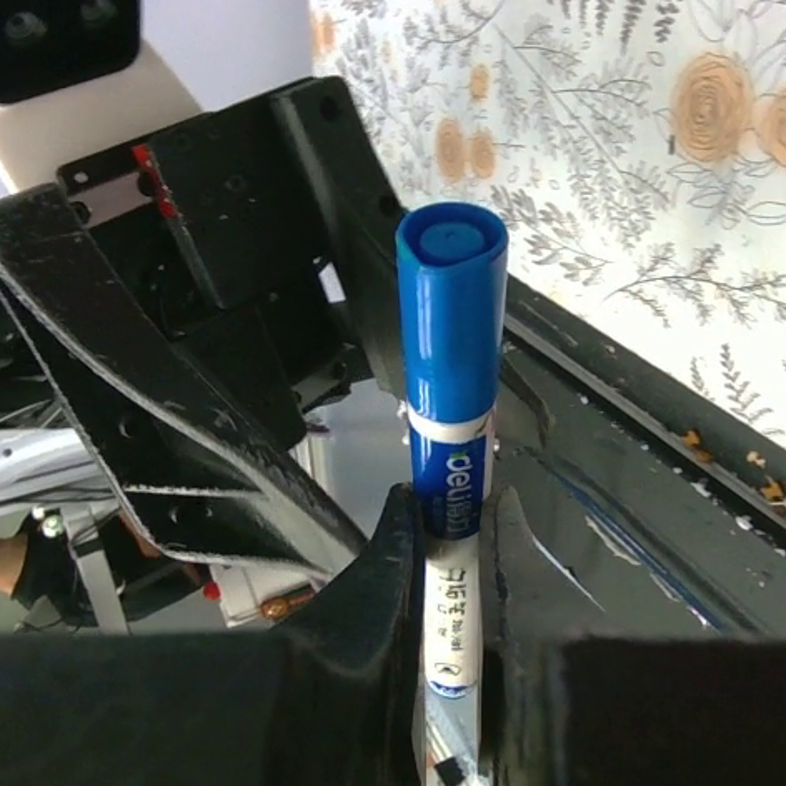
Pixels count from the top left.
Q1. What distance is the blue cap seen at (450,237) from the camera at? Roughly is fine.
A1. About 9cm.

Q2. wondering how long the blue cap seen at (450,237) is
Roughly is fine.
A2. About 3cm.

